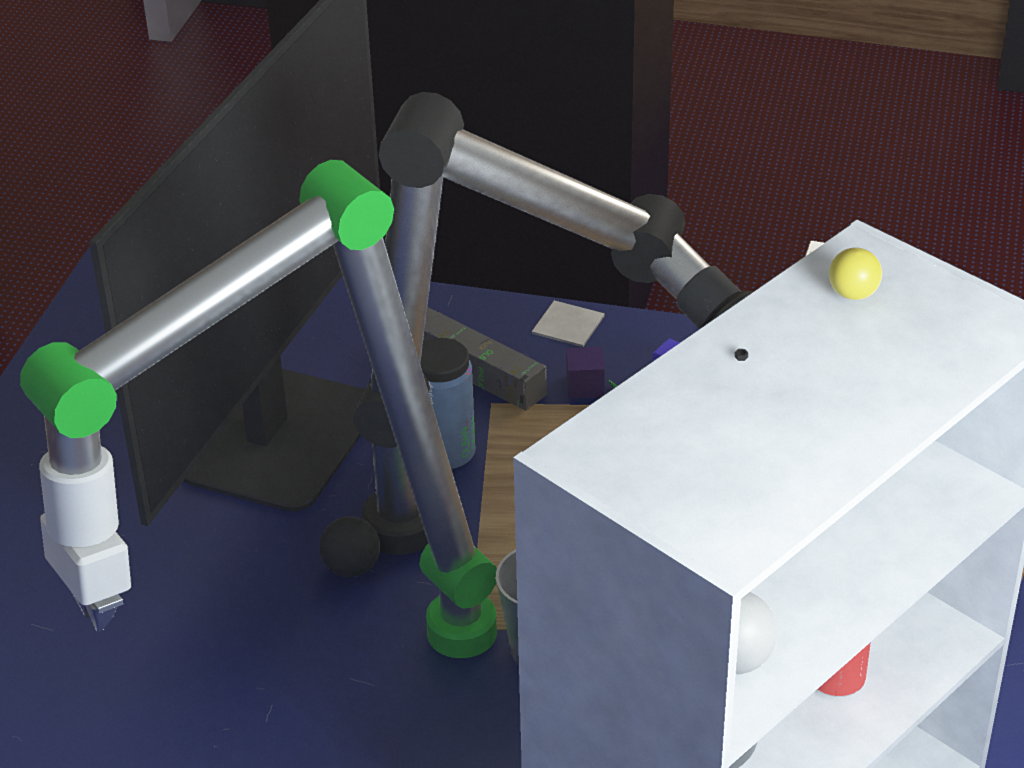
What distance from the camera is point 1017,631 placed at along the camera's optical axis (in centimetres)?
213.8

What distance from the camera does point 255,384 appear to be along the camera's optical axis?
2.286m

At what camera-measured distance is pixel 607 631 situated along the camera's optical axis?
1.560 metres

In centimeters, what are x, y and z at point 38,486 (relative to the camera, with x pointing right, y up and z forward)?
(-54.2, -11.7, 234.4)

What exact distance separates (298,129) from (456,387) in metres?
0.332

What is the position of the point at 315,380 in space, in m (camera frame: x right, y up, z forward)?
(-0.237, 0.004, 2.467)

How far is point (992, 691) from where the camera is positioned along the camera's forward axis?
6.308 ft

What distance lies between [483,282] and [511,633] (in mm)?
1713

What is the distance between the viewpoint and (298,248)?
1.702 m

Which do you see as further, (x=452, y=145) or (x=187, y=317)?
(x=452, y=145)

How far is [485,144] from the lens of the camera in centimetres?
195.8

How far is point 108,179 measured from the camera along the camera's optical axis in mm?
4293

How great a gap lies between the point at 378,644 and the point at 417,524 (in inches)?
6.04

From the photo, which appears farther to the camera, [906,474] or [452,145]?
[452,145]

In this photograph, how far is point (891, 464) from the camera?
5.001ft

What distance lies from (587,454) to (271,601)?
29.45 inches

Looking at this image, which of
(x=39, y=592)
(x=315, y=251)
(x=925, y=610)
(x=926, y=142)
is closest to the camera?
(x=315, y=251)
